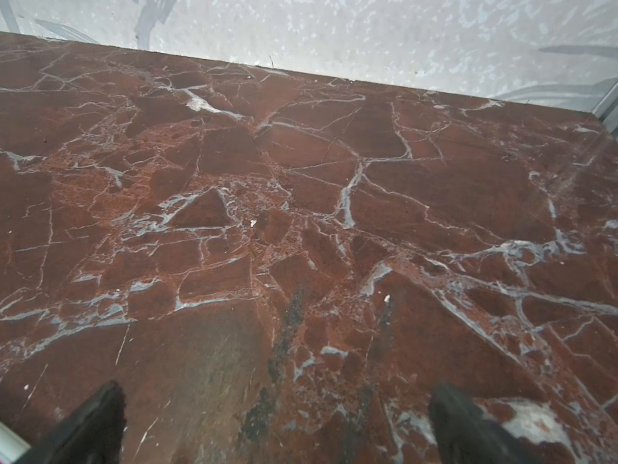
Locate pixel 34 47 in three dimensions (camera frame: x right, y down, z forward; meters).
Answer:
(-0.352, -0.222, 0.348)

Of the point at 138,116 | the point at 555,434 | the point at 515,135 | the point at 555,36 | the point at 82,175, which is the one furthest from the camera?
the point at 555,36

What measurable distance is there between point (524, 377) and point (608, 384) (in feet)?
0.15

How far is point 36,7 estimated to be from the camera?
0.38 meters

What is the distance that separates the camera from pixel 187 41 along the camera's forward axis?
39.7 centimetres

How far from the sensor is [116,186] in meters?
0.23

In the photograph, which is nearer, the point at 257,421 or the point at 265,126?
the point at 257,421

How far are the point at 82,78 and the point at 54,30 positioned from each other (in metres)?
0.18

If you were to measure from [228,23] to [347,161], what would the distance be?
0.844ft

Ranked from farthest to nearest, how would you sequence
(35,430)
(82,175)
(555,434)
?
(82,175) > (555,434) > (35,430)

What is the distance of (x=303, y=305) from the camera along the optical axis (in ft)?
0.62

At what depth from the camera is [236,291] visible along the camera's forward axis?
188mm

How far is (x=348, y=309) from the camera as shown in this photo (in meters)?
0.19

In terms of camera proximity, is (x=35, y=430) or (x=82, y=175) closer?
(x=35, y=430)

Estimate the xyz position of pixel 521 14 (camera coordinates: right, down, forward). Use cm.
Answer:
(23.0, -22.4, 36.0)

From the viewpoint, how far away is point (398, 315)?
0.20 m

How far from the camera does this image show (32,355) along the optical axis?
0.15 metres

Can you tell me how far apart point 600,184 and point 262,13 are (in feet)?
1.27

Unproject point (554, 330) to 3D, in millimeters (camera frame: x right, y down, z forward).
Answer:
(146, 55, 206)

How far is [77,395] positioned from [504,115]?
1.447 feet

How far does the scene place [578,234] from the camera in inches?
10.30

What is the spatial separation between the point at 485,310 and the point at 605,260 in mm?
111

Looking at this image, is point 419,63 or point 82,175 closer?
point 82,175
